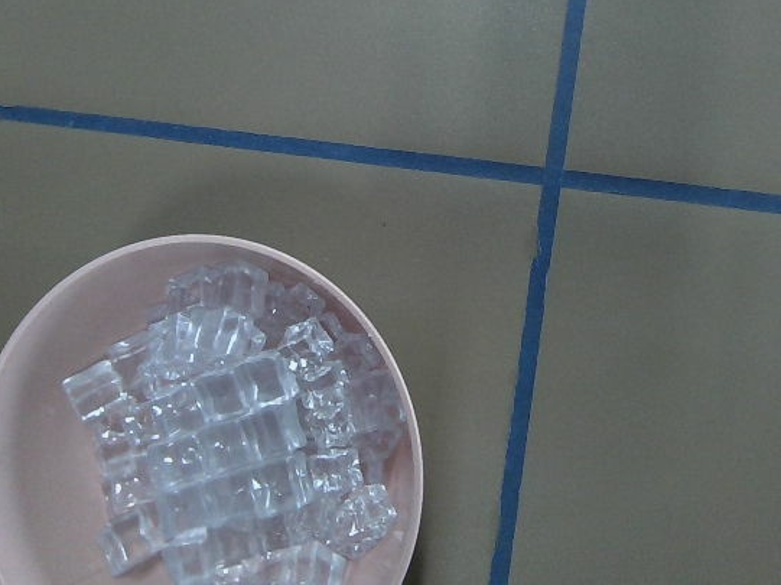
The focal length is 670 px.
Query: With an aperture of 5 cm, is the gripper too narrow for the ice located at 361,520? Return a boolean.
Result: false
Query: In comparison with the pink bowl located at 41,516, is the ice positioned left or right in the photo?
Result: right
